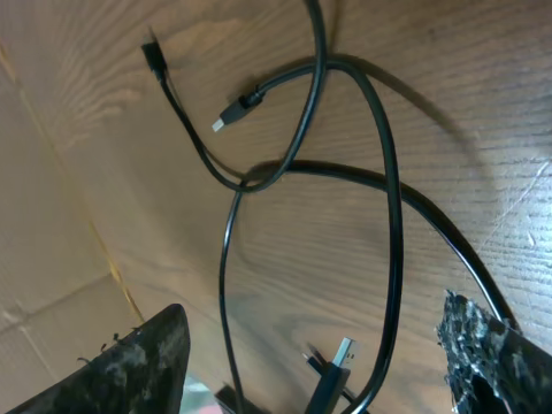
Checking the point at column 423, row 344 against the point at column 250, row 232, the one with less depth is the point at column 423, row 344.
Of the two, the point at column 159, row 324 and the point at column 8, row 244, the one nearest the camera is the point at column 159, row 324.
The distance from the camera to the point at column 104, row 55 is 34.3 centimetres.
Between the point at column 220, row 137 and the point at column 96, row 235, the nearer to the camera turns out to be the point at column 220, row 137.
